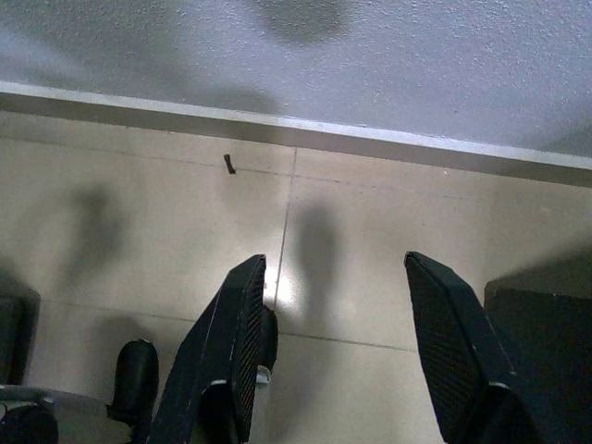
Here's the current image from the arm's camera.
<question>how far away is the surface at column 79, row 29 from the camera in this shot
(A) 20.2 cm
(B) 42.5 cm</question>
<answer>(B)</answer>
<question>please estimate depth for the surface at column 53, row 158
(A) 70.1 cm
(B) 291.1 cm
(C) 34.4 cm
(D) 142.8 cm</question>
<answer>(A)</answer>
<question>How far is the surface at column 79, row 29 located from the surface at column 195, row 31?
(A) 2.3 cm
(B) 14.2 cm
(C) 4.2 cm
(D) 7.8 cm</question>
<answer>(B)</answer>
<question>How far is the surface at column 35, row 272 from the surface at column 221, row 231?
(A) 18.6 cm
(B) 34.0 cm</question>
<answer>(B)</answer>
